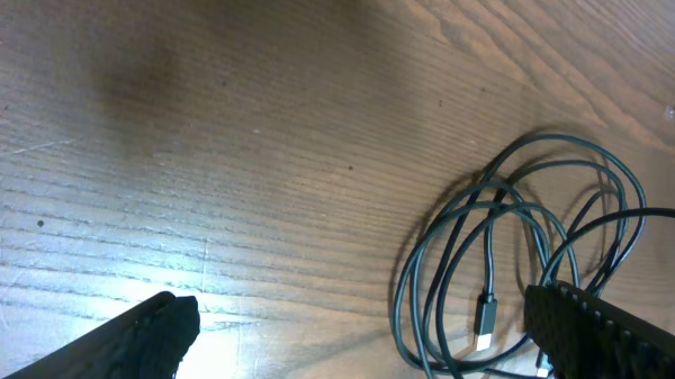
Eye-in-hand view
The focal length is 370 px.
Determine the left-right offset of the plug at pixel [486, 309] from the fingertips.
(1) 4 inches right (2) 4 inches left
1
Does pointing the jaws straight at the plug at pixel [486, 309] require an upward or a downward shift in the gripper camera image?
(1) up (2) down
2
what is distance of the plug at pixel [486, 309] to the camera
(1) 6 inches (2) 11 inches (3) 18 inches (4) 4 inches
2
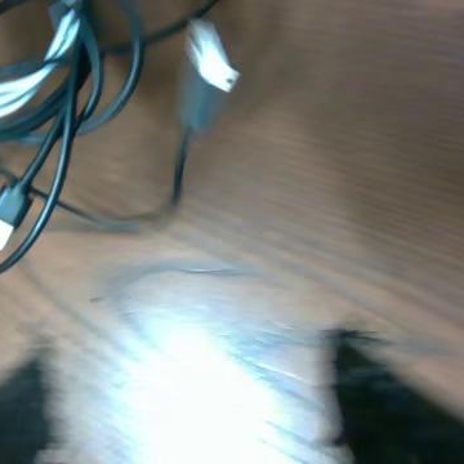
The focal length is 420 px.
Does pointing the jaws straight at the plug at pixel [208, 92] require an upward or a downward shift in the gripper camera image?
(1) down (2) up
2
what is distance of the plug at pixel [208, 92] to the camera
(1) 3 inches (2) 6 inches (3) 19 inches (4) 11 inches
4
